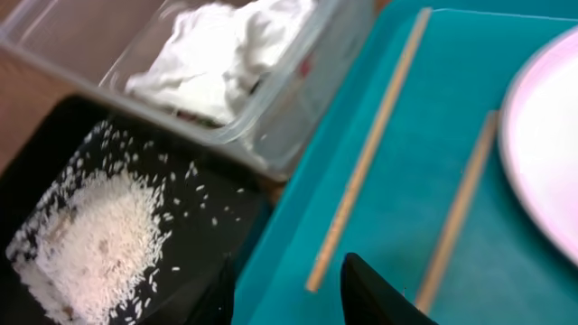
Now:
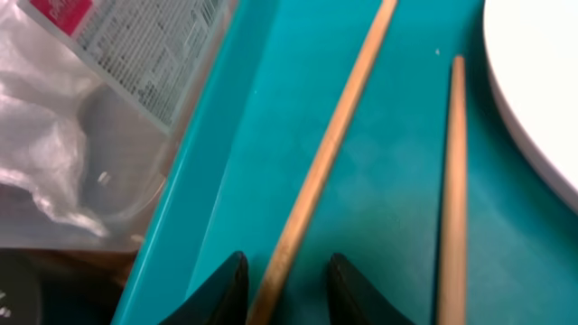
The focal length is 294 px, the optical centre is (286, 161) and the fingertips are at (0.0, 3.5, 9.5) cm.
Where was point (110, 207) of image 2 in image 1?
[270, 155]
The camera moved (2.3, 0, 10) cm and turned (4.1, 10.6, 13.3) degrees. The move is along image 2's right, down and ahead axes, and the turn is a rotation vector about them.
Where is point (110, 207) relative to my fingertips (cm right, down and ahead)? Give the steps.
Same point in image 1: (270, 155)
Lens distortion: small
Without the rotation = (270, 155) rotated by (-4.1, -10.6, -13.3) degrees = (216, 186)
Disparity in x = 216 - 110 = 106 px
Pixels from centre = 216 - 286 = -70 px
Depth = (focal length * move right - pixels from centre * move ahead) / disparity = (294 * 2.3 - (-70) * 10) / 106 = (676.2 - (-700)) / 106 = 1376.2 / 106 = 13.0 cm
Right of the camera = (x - centre x) * depth / focal length = (110 - 286) * 13.0 / 294 = -7.8 cm
Down from the camera = (y - centre y) * depth / focal length = (207 - 161) * 13.0 / 294 = 2.0 cm
Offset = (right, down, depth) - fingertips = (-7.8, 2.0, 13.0) - (0.0, 3.5, 9.5) = (-7.8, -1.5, 3.5) cm
Between the fingers? no
